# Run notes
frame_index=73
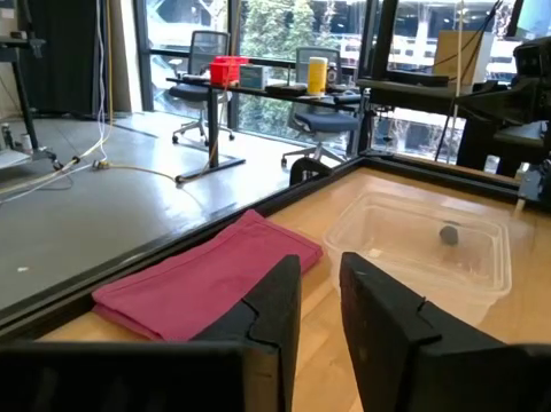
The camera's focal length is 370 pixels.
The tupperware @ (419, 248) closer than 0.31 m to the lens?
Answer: no
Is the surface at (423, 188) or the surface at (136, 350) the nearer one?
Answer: the surface at (136, 350)
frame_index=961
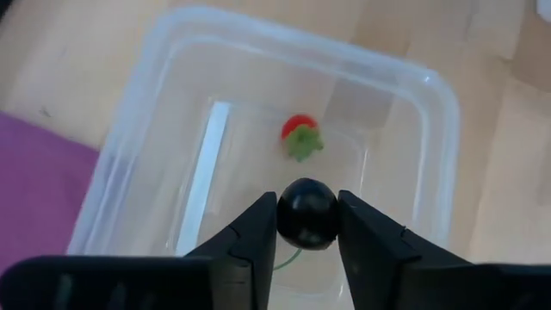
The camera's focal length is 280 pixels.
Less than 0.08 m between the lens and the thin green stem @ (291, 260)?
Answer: no
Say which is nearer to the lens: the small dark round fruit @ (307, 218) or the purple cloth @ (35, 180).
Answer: the small dark round fruit
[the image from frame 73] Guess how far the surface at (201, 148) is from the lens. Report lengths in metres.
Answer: 4.03 m
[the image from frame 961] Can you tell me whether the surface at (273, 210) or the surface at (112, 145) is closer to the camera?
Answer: the surface at (273, 210)
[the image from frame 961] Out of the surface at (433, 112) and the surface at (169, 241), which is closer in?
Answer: the surface at (169, 241)
